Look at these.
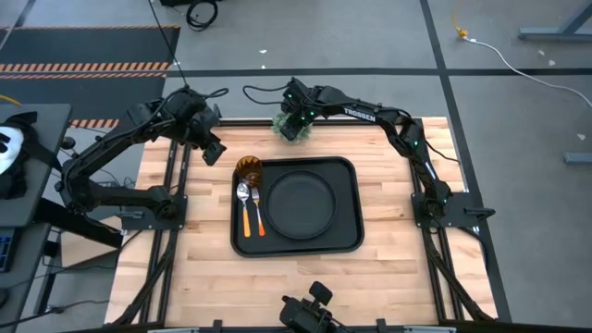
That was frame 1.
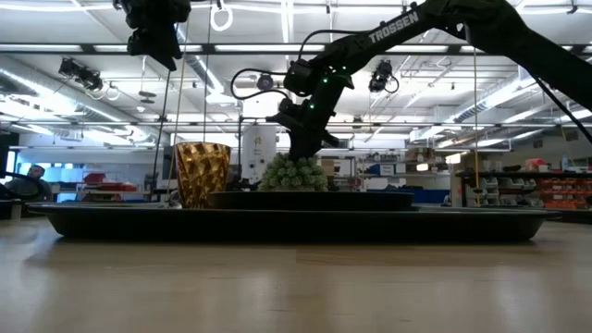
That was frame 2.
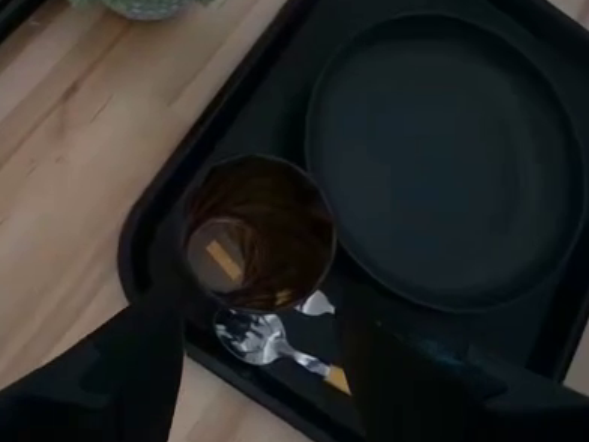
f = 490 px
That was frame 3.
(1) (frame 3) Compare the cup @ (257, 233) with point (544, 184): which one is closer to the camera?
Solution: the cup @ (257, 233)
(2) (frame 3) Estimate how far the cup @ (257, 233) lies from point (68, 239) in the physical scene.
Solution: approximately 14.0 centimetres
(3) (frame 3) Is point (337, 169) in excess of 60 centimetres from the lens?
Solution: no
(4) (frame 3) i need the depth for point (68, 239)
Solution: approximately 33.7 centimetres
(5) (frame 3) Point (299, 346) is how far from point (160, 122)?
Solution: approximately 20.5 centimetres
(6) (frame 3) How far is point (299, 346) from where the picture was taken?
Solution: approximately 37.4 centimetres
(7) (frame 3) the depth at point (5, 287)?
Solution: approximately 31.7 centimetres
